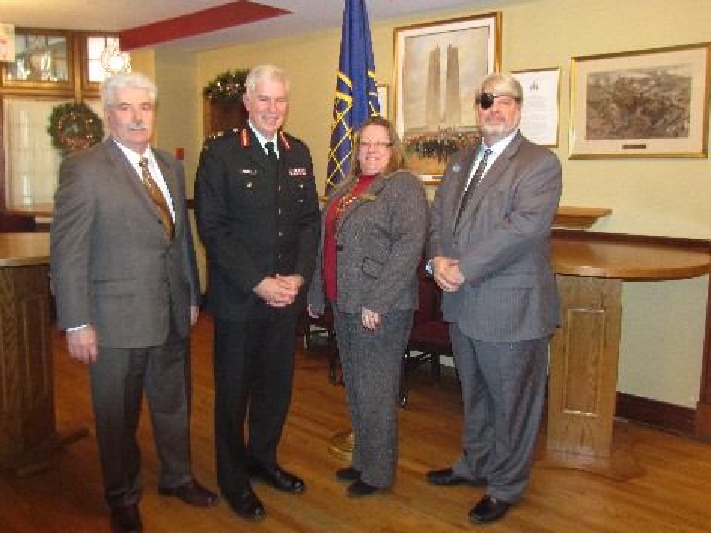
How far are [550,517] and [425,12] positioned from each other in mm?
3062

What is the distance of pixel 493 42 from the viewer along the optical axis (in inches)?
150

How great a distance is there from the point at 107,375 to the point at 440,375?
242 cm

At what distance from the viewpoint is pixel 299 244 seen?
241 centimetres

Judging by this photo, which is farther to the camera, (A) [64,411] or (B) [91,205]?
(A) [64,411]

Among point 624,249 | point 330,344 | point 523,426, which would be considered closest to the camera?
point 523,426

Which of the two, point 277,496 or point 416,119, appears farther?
point 416,119

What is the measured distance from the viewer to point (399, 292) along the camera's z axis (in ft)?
7.56

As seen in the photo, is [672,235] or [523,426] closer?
[523,426]

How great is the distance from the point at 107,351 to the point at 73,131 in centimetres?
485

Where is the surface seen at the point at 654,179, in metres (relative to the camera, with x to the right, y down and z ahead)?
(1.54, -0.45, 3.33)

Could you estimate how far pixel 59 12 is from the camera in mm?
5505

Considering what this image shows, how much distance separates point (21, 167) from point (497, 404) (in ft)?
19.3

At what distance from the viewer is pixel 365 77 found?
9.49 ft

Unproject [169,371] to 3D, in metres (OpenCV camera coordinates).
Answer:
(-0.68, 0.38, 2.37)

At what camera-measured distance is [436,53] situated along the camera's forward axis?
13.3ft

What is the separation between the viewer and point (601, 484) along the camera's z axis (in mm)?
2740

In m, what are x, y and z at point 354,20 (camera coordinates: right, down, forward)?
(0.00, -1.12, 2.89)

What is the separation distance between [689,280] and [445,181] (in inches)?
63.1

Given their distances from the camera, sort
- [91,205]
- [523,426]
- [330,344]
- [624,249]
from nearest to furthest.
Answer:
[91,205], [523,426], [624,249], [330,344]

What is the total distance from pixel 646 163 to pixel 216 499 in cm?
264

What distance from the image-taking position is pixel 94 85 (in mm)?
6608

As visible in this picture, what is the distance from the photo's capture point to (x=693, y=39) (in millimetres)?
3145
